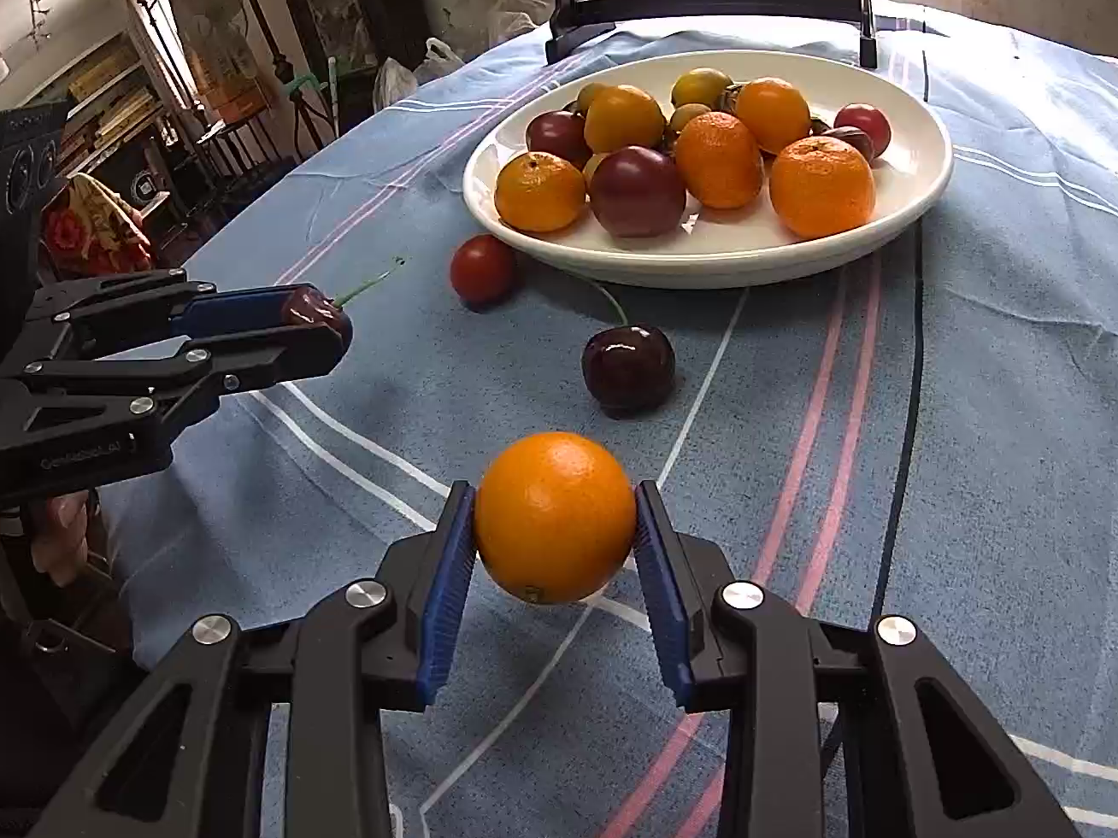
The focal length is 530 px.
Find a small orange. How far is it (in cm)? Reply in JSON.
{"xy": [554, 515], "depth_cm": 10.2}
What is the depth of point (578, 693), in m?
0.112
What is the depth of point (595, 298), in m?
0.217
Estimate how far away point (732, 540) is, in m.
0.132
